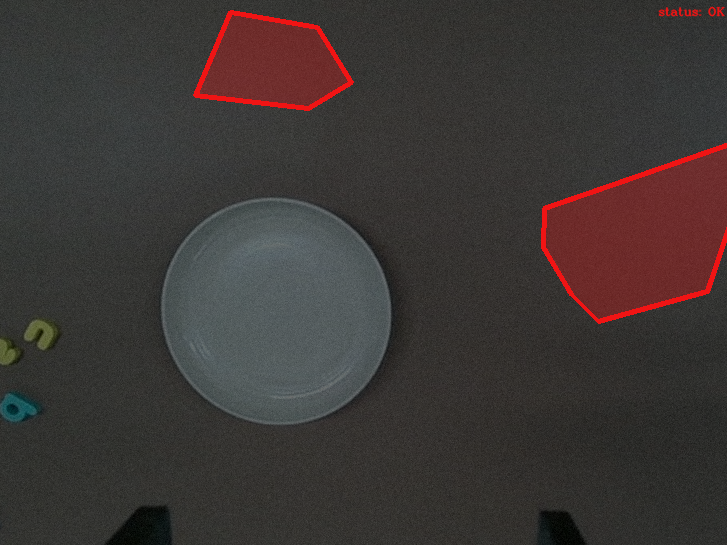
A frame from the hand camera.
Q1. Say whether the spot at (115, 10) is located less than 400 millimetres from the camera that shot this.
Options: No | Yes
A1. No

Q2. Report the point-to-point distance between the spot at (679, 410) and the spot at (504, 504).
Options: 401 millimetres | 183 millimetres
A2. 183 millimetres

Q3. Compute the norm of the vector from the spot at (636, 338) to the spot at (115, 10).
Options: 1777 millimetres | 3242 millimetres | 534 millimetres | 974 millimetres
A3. 534 millimetres

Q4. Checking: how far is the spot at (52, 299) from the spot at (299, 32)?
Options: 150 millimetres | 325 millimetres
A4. 325 millimetres

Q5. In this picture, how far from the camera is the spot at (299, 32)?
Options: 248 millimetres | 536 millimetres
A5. 536 millimetres

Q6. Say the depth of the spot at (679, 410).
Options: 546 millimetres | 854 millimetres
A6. 546 millimetres

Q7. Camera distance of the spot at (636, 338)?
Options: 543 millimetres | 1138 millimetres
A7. 543 millimetres

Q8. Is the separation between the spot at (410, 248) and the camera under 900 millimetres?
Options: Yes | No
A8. Yes

